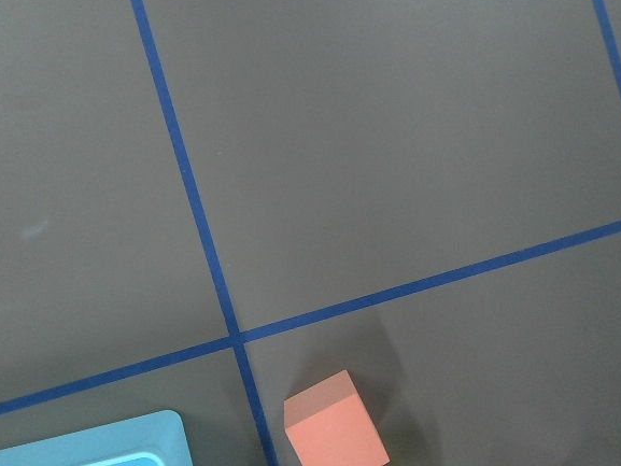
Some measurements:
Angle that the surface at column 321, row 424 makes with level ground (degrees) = 5
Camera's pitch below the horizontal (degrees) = 85
